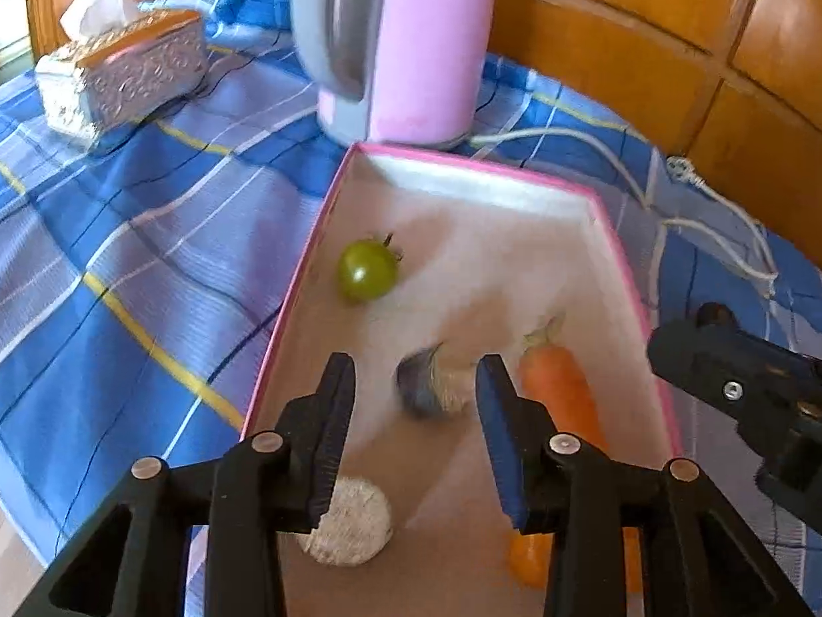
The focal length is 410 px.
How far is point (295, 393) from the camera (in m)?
0.173
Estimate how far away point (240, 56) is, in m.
0.442
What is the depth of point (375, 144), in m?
0.291
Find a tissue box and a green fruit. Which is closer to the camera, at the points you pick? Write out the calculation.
Tissue box: at (103, 82), depth: about 26.0 cm
Green fruit: at (367, 271), depth: about 20.6 cm
Comparison: 20.6 < 26.0
Answer: green fruit
